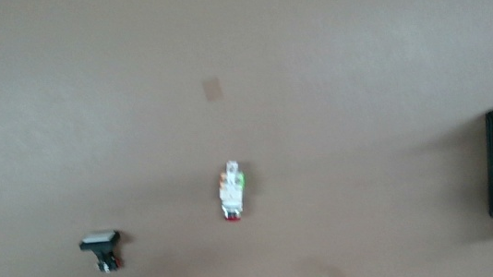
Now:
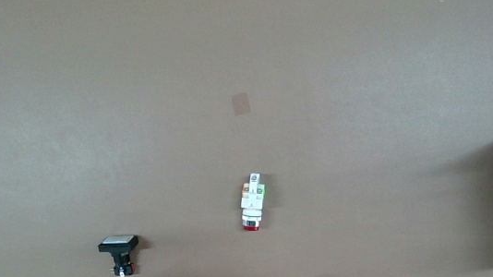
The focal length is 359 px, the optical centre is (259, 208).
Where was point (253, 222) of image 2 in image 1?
[233, 213]
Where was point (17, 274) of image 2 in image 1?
[1, 276]
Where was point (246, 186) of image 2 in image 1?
[224, 176]
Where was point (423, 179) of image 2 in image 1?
[404, 158]
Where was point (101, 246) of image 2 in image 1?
[82, 245]
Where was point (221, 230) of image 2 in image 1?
[202, 220]
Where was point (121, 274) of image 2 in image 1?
[106, 270]
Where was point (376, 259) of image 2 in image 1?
[359, 241]
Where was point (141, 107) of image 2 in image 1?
[108, 98]
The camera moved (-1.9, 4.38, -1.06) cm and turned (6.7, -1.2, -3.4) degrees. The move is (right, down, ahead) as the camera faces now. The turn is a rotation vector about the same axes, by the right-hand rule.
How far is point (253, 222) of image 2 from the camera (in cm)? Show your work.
Match in image 1: (233, 213)
Lens distortion: small
Without the rotation = (233, 213) rotated by (-6.7, 1.2, 3.4) degrees = (239, 254)
Disparity in y = 254 - 222 = 32 px
Pixels from centre = 254 - 208 = 46 px
Depth = (focal length * move down - pixels from centre * move ahead) / disparity = (359 * 4.38 - 46 * (-1.06)) / 32 = (1572.42 - (-48.76)) / 32 = 1621.18 / 32 = 50.7 cm
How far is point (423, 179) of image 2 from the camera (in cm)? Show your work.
Match in image 1: (404, 158)
Lens distortion: small
Without the rotation = (404, 158) rotated by (-6.7, 1.2, 3.4) degrees = (413, 209)
Disparity in y = 209 - 179 = 30 px
Pixels from centre = 209 - 208 = 1 px
Depth = (focal length * move down - pixels from centre * move ahead) / disparity = (359 * 4.38 - 1 * (-1.06)) / 30 = (1572.42 - (-1.06)) / 30 = 1573.48 / 30 = 52.4 cm
